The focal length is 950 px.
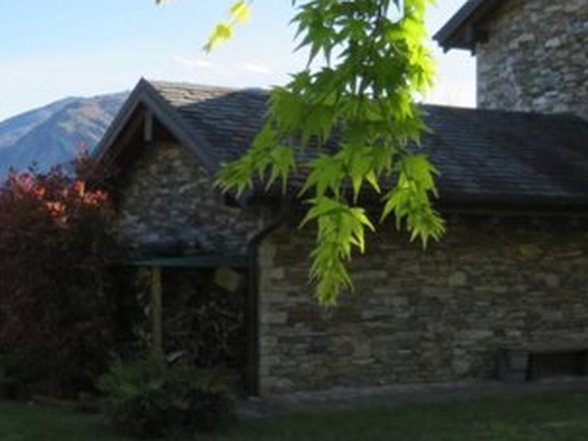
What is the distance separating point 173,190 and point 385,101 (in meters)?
11.8

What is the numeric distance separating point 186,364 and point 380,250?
3.59m

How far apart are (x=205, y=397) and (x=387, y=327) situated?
3.80m

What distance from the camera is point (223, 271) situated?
12.4 meters

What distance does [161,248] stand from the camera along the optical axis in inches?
548

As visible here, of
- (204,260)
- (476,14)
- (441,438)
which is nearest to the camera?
(441,438)

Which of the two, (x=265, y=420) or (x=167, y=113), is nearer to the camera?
(x=265, y=420)

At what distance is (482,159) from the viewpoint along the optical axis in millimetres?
14602

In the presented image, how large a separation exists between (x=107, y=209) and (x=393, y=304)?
4131 millimetres

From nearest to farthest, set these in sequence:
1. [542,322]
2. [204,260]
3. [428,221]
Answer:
[428,221] < [204,260] < [542,322]

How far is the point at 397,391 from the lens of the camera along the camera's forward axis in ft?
42.2

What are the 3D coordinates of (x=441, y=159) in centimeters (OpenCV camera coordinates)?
(214, -88, 1397)

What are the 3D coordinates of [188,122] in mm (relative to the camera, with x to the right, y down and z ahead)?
(-1426, -1319, 12720)

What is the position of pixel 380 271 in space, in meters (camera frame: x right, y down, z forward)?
(1.16, 0.70, 12.98)

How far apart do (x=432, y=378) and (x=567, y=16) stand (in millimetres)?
8099

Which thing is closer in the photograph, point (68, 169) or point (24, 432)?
point (24, 432)

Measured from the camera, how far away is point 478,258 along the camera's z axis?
13925 mm

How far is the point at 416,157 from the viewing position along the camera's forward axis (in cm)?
299

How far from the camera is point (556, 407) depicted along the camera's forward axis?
473 inches

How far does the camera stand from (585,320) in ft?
49.3

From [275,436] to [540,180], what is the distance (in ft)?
21.6

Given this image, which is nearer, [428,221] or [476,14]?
[428,221]

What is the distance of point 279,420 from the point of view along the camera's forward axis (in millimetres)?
10689
